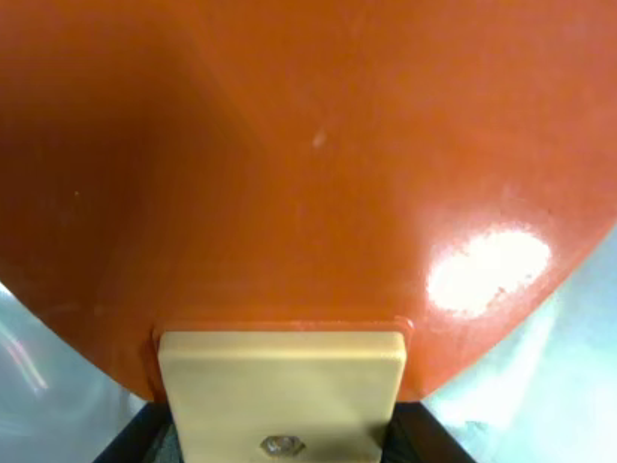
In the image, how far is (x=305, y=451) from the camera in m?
0.081

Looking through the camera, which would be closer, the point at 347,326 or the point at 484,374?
the point at 347,326

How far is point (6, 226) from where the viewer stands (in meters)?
0.064

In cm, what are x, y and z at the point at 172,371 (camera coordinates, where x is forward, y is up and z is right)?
(6.8, -2.0, -1.9)

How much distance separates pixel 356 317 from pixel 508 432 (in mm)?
173

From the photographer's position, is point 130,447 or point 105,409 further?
point 105,409

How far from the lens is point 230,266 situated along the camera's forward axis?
0.065 m

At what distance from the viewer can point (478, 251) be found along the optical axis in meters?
0.066

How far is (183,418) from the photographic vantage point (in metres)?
0.075

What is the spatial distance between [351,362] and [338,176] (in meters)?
0.025

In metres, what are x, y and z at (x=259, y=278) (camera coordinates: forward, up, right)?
(0.066, -0.006, -0.007)

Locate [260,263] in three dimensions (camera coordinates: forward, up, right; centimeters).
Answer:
(6.5, -0.4, -0.7)

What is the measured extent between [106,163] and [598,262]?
169 millimetres

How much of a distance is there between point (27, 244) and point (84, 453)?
0.183 m

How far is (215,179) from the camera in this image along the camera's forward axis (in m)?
0.060

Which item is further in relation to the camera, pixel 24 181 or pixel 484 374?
pixel 484 374

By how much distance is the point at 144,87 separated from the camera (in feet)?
0.181

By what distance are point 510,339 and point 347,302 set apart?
0.140m

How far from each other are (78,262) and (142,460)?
2.8 centimetres

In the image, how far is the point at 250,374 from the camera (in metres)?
0.068

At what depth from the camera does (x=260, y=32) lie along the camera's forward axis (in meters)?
0.053
